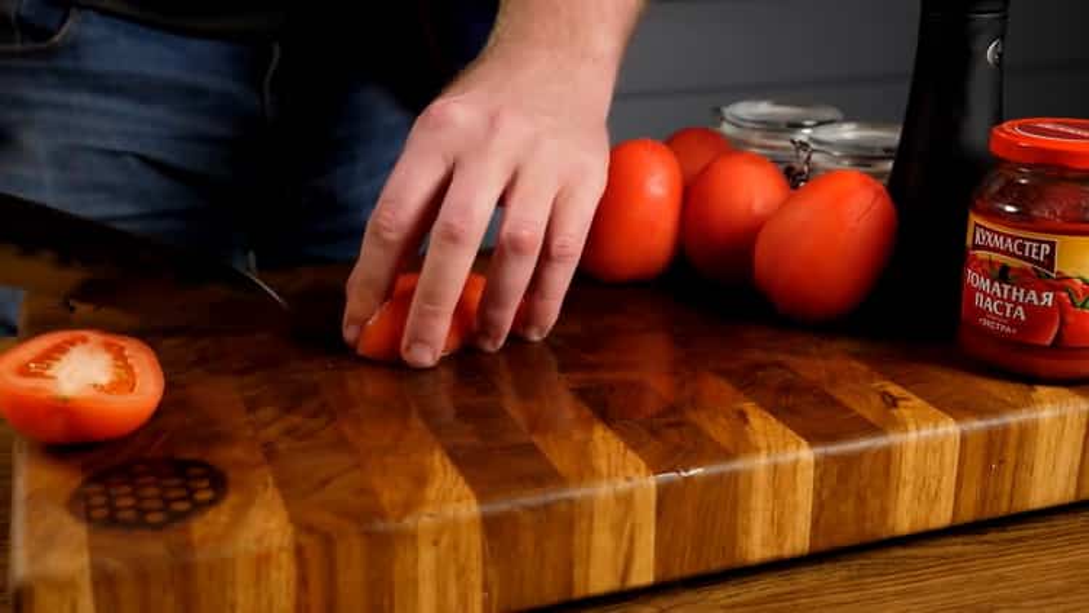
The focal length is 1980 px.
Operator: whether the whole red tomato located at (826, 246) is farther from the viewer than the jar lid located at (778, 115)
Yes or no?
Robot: no
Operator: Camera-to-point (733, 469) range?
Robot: 0.912 m
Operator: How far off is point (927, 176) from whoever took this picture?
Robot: 1.065 m
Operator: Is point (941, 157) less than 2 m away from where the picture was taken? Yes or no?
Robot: yes
